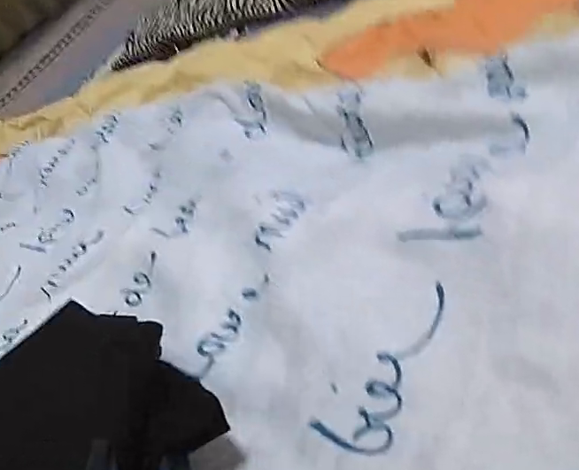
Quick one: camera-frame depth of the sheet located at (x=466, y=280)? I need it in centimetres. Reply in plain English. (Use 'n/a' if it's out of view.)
17.1 cm from the camera.
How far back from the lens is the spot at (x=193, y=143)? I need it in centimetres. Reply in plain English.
Somewhere near 32.6 cm.
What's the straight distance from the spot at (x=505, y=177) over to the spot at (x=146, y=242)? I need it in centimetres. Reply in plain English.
Roughly 15.7 cm in a straight line.
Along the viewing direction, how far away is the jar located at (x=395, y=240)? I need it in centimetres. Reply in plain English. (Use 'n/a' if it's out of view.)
n/a
